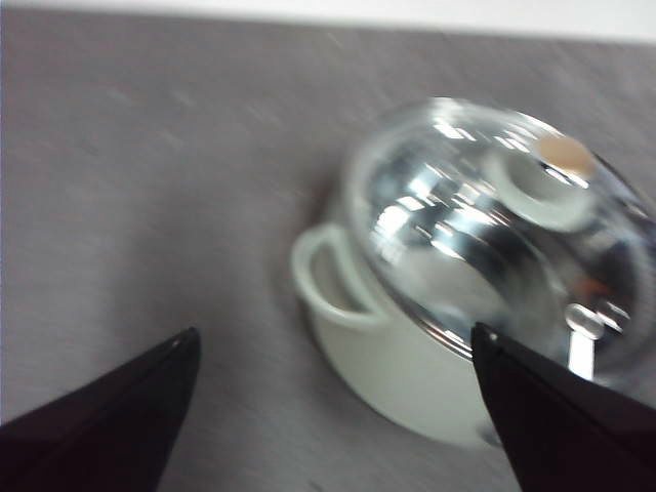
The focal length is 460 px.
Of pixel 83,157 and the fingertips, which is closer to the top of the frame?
Pixel 83,157
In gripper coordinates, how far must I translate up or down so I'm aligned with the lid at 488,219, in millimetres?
Down 54mm
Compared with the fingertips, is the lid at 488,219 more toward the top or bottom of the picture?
Top
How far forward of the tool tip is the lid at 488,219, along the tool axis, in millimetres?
About 293mm
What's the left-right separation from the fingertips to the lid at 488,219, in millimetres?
Right 139mm
